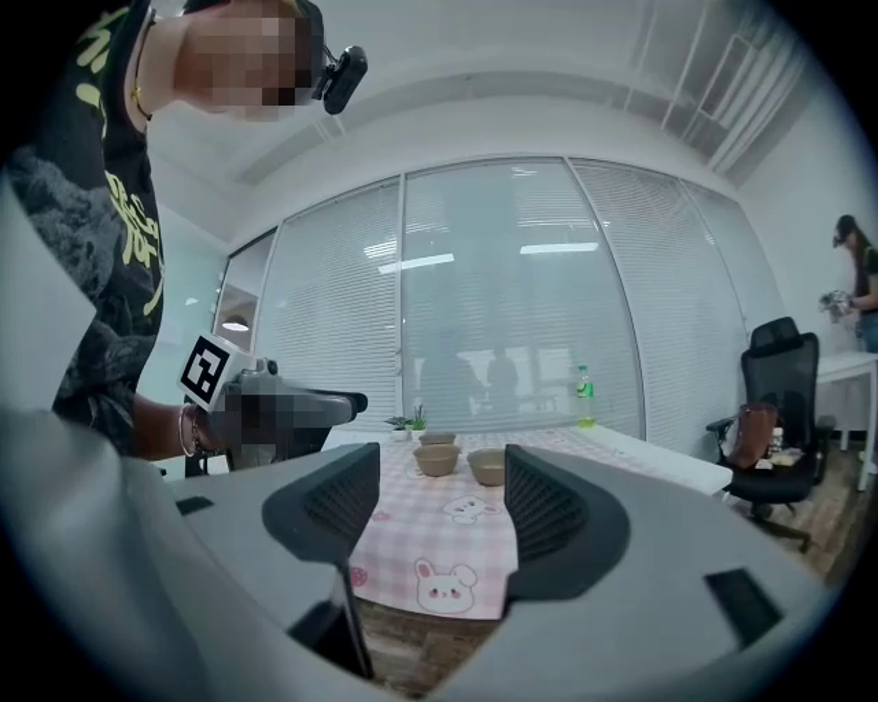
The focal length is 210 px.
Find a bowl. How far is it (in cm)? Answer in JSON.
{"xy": [436, 460], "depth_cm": 42.5}
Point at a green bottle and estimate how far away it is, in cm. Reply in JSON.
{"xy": [583, 385], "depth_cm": 68.6}
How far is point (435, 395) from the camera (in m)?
0.884
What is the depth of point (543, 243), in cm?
89.4
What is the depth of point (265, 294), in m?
1.193
